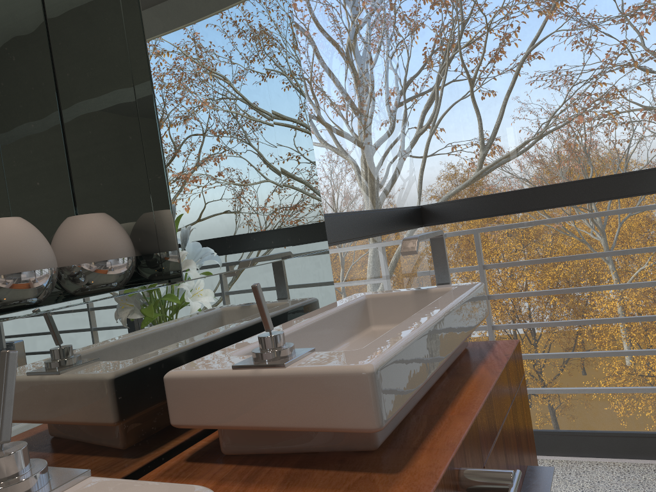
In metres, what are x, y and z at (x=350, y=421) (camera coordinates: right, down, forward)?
(0.03, 0.23, 0.73)

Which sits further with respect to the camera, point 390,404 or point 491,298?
point 491,298

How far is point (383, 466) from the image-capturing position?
764 millimetres

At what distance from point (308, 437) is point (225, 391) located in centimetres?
15

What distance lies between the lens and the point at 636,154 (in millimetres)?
3781

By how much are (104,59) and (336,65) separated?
303 cm

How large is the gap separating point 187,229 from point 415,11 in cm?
1783

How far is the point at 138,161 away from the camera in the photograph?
102cm

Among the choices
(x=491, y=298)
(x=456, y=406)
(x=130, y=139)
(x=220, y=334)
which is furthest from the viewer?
(x=491, y=298)

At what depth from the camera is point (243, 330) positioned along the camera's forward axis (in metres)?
1.16

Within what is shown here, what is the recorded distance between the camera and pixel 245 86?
1.25 metres

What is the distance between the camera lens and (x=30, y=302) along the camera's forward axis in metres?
0.80

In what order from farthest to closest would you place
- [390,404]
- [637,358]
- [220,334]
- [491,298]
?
[637,358], [491,298], [220,334], [390,404]

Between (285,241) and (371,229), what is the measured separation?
64 cm

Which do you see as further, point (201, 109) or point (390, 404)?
point (201, 109)

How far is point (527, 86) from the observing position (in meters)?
4.32

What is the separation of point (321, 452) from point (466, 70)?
1409 centimetres

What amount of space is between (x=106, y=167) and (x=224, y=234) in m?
0.25

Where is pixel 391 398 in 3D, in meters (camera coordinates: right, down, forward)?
(0.08, 0.21, 0.75)

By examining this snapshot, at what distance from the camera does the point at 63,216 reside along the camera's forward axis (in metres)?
1.07

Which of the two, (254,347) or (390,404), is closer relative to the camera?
(390,404)

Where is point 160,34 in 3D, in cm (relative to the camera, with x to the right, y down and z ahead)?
(-30, -37, 102)

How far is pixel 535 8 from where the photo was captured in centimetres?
425
